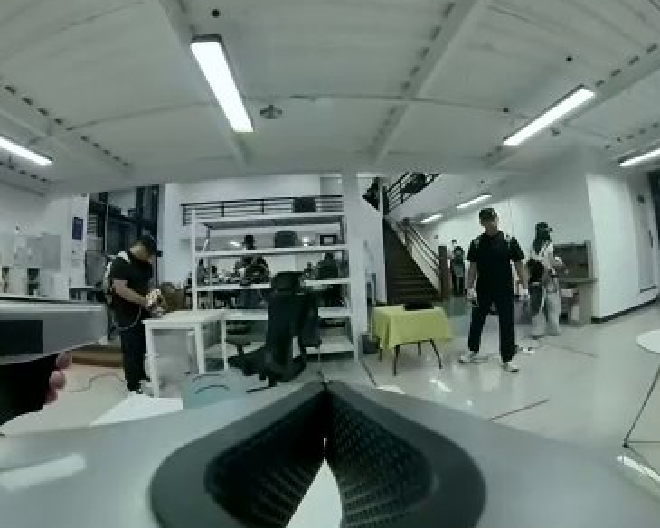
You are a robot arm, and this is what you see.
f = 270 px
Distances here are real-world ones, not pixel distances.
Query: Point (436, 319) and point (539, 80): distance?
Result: Roughly 2.67 m.
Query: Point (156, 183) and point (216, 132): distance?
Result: Roughly 1.55 m.
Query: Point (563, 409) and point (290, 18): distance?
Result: Roughly 3.42 m.
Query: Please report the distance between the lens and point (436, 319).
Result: Roughly 2.67 m.
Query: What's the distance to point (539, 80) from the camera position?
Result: Roughly 1.98 m.
